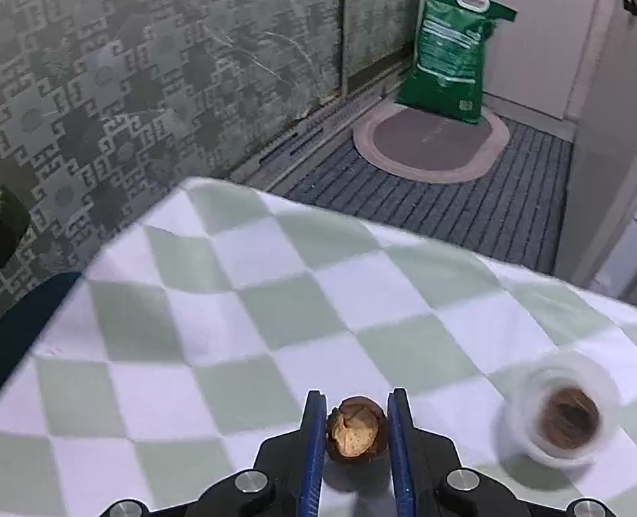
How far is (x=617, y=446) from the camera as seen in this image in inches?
4.11

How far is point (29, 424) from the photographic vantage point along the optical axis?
11.1 cm

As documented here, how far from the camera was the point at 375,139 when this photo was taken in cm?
108.8

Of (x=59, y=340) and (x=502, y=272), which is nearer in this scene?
(x=59, y=340)

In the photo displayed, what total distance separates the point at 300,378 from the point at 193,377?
1.52 inches

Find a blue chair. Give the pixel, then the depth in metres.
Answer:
(11, 338), 0.370 metres

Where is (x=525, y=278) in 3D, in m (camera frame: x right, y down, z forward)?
(0.081, 0.007, 0.150)

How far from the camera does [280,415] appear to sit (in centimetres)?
13.0

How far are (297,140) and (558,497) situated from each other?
0.90 metres

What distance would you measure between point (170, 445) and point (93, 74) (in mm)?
494

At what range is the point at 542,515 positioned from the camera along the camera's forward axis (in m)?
0.06

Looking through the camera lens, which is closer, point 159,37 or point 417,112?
point 159,37

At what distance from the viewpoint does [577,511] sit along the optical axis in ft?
0.18

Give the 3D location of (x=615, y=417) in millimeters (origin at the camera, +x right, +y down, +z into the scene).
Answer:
(102, 53, 109)

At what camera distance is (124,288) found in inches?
5.67

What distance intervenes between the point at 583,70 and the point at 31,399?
138.2cm

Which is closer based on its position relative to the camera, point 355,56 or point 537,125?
point 355,56

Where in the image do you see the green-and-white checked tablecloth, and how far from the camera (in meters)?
(235, 311), 0.159 meters

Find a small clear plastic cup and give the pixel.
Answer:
[561,416]

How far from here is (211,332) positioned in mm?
152
